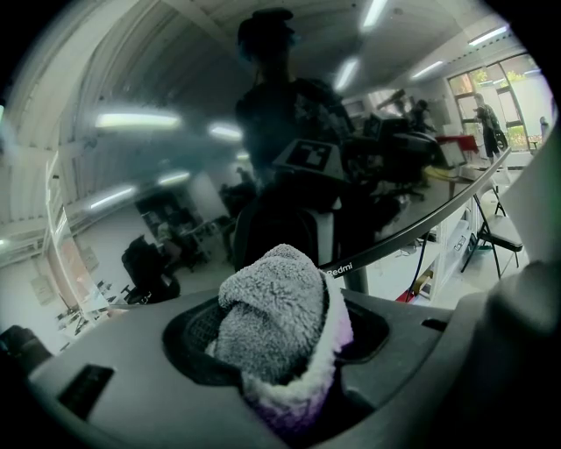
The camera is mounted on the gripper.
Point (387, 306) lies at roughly 5.9 centimeters from the camera.
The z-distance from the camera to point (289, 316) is 6.1 centimeters.
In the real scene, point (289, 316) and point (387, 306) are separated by 5.9 centimeters, point to point.
